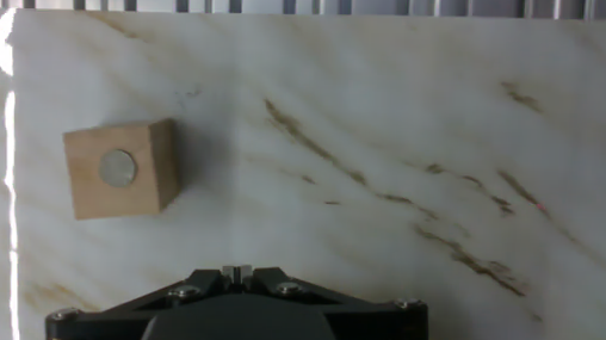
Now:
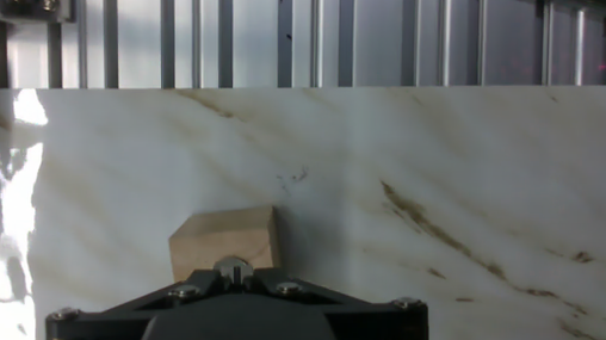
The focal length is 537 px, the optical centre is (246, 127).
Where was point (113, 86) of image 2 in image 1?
[31, 7]
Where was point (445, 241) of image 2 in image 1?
[317, 152]
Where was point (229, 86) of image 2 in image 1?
[133, 9]
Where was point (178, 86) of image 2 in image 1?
[88, 8]
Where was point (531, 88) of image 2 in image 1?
[395, 18]
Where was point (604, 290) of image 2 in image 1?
[452, 198]
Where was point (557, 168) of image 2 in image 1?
[415, 89]
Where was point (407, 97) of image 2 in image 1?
[288, 23]
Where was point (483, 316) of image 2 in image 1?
[347, 218]
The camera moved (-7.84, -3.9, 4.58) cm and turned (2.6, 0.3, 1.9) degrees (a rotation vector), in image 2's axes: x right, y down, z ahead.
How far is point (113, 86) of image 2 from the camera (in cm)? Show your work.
Match in image 1: (31, 7)
Lens distortion: small
With the camera's turn undone = (31, 7) rotated by (-2.6, -0.3, -1.9) degrees = (26, 39)
Shift in x = 26 - 113 = -87 px
Pixels from centre = 26 - 246 = -220 px
Depth = (focal length · move right - pixels from centre · move ahead) / shift = (537 · (-7.84) - (-220) · 4.58) / (-87) = (-4210.08 - (-1007.6)) / (-87) = -3202.48 / (-87) = 36.8 cm
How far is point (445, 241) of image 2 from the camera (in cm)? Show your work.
Match in image 1: (317, 152)
Lens distortion: small
With the camera's turn undone = (317, 152) rotated by (-2.6, -0.3, -1.9) degrees = (316, 174)
Shift in x = 316 - 445 = -129 px
Pixels from centre = 316 - 246 = 70 px
Depth = (focal length · move right - pixels from centre · move ahead) / shift = (537 · (-7.84) - 70 · 4.58) / (-129) = (-4210.08 - 320.6) / (-129) = -4530.68 / (-129) = 35.1 cm
